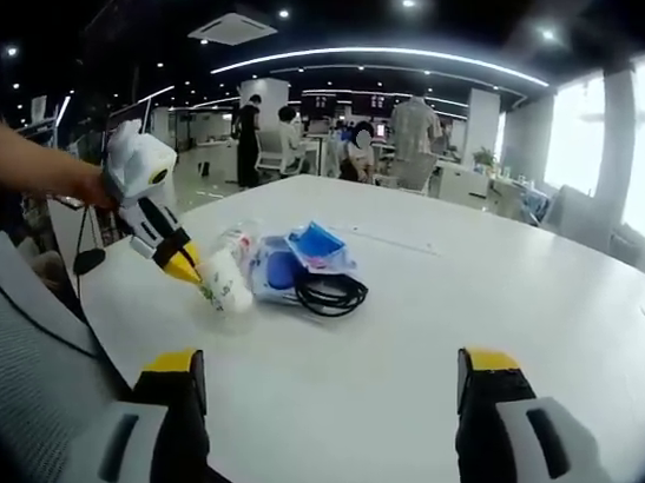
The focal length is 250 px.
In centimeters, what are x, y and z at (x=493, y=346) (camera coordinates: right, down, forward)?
(25.0, 15.4, 27.7)

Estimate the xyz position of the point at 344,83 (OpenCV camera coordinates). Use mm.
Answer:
(508, -3783, 5053)

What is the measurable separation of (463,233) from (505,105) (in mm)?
5873

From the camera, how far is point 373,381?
9.71 inches

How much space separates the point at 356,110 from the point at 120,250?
3.335 m

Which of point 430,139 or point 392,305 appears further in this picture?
point 430,139

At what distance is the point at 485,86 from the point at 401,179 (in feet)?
12.714

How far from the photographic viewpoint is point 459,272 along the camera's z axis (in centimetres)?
47.0

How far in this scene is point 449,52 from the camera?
274.6cm

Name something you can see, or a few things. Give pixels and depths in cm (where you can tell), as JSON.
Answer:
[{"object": "white table", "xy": [478, 286], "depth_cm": 42.3}, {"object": "windows", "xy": [638, 169]}]

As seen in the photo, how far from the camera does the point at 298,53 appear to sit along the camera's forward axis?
363.7cm

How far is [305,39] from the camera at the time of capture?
11.075 ft

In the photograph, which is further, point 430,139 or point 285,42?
point 285,42

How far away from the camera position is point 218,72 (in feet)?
14.972

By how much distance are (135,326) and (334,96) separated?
3.781 m

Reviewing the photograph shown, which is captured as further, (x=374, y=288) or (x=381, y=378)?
(x=374, y=288)

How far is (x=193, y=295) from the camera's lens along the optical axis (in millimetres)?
366

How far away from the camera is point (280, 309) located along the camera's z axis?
0.358m
